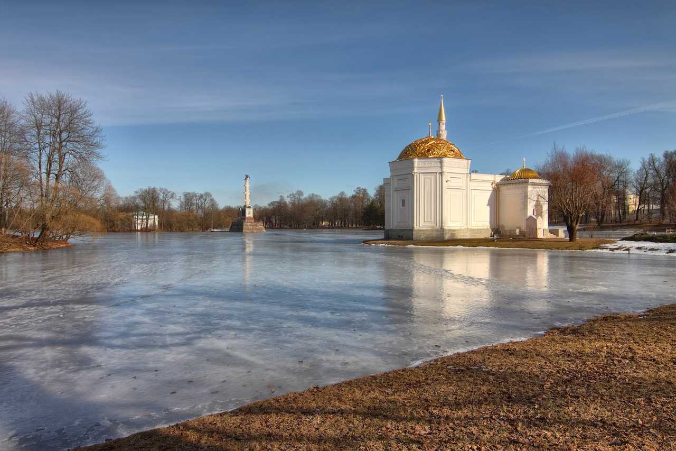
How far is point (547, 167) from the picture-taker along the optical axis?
54969mm

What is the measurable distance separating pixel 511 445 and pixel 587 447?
562 millimetres

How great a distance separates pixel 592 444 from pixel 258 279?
39.3ft

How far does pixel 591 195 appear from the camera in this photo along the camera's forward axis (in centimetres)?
3419

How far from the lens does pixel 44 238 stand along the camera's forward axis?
109ft

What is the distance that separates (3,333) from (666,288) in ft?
51.1

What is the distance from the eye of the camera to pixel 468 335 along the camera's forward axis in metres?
7.08

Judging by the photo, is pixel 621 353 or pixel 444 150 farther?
pixel 444 150

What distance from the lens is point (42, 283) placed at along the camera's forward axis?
13.5 meters

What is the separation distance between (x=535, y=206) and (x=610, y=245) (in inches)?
552

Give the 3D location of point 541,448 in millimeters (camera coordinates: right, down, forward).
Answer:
(1545, 1687, 3221)

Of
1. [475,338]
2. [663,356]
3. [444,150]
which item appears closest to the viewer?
[663,356]

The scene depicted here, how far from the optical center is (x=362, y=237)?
54.3 m

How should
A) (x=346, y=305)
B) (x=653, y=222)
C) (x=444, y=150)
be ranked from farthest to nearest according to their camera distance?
1. (x=653, y=222)
2. (x=444, y=150)
3. (x=346, y=305)

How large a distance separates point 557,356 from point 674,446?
237cm

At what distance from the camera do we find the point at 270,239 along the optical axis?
51.4 metres

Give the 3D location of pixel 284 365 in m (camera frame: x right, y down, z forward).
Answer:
(-0.71, 1.87, 5.69)

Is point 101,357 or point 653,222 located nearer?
point 101,357

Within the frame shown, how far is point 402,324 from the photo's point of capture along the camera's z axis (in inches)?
308

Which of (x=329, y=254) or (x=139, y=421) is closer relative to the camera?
(x=139, y=421)

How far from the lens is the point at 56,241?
35875 mm

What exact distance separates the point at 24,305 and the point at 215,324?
5.33 m

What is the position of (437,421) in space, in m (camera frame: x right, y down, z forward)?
(0.86, 1.69, 3.67)
